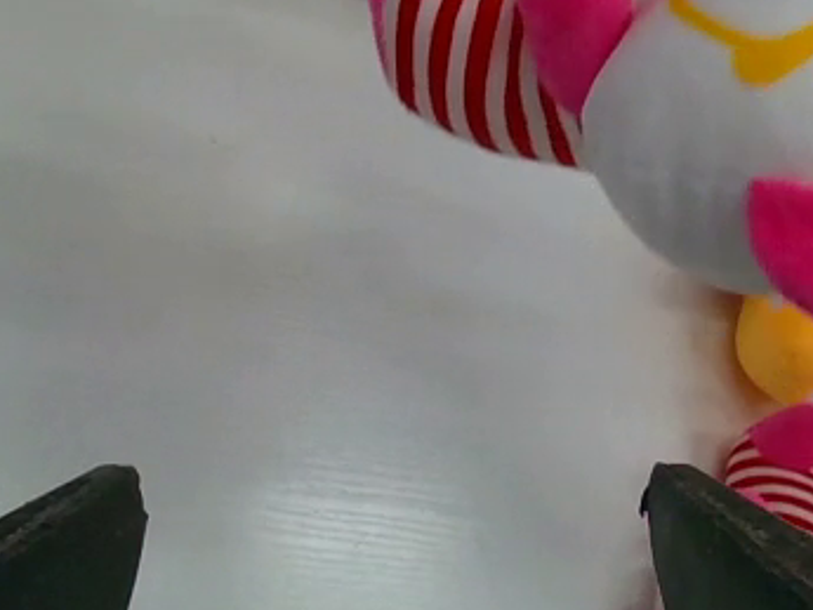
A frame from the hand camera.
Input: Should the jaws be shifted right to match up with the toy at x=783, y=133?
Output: yes
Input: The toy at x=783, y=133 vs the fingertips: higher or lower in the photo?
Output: higher
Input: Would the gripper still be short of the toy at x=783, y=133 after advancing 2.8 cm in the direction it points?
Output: yes
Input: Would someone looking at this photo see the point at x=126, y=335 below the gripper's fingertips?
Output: no
